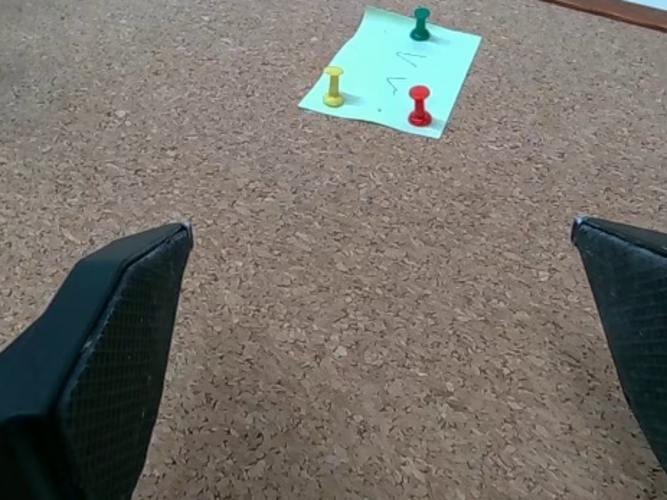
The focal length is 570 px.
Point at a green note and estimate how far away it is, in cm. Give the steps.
Position in the image: (383, 62)
Endpoints: (334, 57), (460, 90)
Span in pixels = sqrt((460 - 334)^2 + (90 - 57)^2) = 130 px
Physical span ≈ 5.1 cm
Depth = focal length * physical span / span in pixels = 570 * 5.1 / 130 = 22.4 cm
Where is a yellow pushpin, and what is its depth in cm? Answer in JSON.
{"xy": [332, 98], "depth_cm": 19.7}
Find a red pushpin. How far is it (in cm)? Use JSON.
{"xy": [418, 117], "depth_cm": 18.9}
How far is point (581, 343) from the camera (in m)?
0.124
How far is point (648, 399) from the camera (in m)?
0.080
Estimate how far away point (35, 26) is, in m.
0.246
